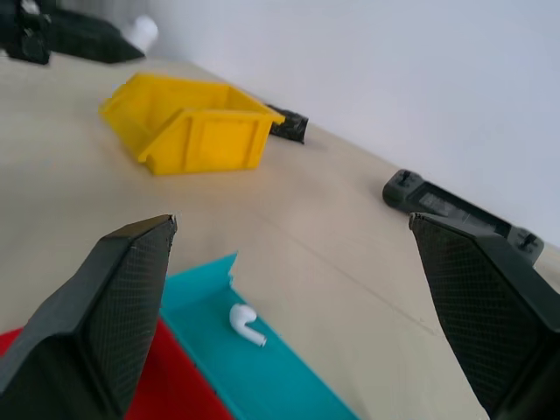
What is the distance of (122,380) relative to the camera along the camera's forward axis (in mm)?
66

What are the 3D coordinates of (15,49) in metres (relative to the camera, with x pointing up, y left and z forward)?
(0.116, 0.189, 0.247)

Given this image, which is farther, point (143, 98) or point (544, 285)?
point (143, 98)

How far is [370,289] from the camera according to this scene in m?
0.343

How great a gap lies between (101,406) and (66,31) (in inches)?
11.16

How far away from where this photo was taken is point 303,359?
0.250m

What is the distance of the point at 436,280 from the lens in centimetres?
8.7

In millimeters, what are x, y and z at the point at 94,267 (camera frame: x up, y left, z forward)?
(-11, 34, 65)

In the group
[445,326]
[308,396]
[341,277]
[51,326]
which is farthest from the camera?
[341,277]

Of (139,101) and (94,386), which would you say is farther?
(139,101)

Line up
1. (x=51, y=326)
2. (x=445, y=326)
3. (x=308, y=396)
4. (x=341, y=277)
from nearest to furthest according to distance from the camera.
1. (x=51, y=326)
2. (x=445, y=326)
3. (x=308, y=396)
4. (x=341, y=277)

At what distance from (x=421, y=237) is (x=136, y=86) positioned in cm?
40.6

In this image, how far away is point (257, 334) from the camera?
246 mm

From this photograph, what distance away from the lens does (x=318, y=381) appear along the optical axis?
237mm

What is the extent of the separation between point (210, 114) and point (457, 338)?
36.1 cm

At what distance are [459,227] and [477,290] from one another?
0.66 inches

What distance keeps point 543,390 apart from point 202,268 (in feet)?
0.705

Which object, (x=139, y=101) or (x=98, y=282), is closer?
(x=98, y=282)

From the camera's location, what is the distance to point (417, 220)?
0.099 m

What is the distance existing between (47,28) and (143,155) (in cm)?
15.6

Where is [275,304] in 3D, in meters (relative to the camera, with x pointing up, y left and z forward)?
(-0.081, 0.000, 0.291)

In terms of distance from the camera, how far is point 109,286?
62 millimetres

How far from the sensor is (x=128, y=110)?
0.410 meters
